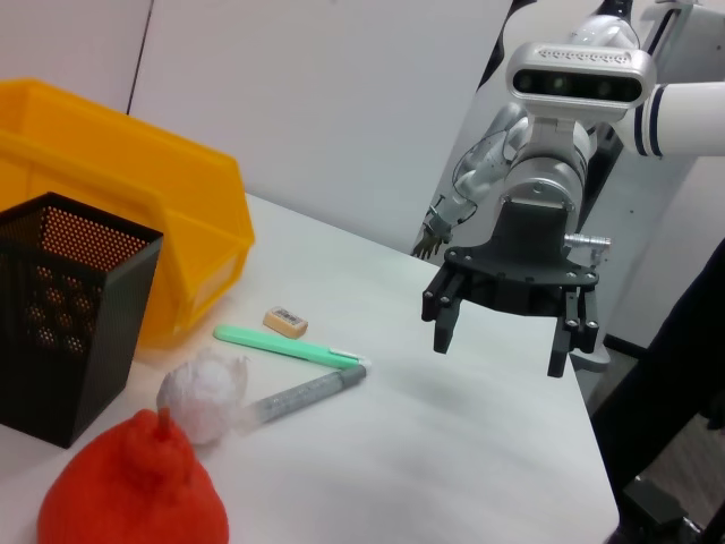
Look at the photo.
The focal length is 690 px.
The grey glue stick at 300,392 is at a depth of 48.1 cm.
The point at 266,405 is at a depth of 45.5 cm.
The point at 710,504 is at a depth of 197.6 cm.
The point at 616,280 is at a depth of 209.1 cm.
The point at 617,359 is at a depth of 276.0 cm.
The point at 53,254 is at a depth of 33.5 cm.
